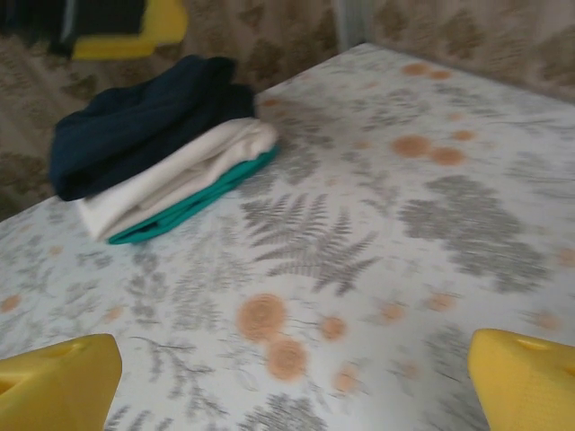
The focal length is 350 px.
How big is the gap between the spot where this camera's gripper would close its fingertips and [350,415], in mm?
150

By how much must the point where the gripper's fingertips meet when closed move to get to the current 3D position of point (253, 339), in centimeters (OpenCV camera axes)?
(-2.8, 5.7, 16.8)

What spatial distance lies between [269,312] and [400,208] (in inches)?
5.83

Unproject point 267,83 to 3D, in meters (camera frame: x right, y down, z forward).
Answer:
(-0.041, -0.238, 0.634)

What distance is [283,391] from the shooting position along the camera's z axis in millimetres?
230

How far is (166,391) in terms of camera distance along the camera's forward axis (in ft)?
0.817

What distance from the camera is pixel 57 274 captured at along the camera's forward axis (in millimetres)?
366

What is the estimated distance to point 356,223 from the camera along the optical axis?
12.52 inches

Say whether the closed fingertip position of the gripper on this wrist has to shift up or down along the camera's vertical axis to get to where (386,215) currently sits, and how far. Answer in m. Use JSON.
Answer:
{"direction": "up", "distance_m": 0.035}

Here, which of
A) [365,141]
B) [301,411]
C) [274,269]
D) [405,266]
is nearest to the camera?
[301,411]

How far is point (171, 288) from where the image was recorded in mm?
315

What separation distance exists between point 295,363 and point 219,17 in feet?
1.693

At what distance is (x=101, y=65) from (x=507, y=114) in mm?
528

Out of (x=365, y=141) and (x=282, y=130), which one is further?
(x=282, y=130)

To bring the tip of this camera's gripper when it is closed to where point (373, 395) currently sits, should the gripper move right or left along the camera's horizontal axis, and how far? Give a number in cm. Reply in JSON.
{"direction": "right", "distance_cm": 5.0}

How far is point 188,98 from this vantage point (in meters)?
0.349

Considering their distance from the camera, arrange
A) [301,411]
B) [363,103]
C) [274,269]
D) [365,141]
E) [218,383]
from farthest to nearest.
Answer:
[363,103] > [365,141] > [274,269] > [218,383] > [301,411]

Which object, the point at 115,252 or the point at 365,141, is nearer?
the point at 115,252

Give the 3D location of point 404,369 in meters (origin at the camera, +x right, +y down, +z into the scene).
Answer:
(0.073, 0.098, 0.222)

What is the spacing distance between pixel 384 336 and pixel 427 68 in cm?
40.0

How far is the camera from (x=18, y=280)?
0.375 meters

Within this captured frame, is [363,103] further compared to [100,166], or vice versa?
[363,103]

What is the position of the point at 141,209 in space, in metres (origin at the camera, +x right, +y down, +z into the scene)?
(-0.149, -0.006, 0.351)

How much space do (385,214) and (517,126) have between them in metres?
0.179

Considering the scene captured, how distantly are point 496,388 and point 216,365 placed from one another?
0.211 m

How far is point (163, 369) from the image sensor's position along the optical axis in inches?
10.30

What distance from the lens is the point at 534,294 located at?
23.5cm
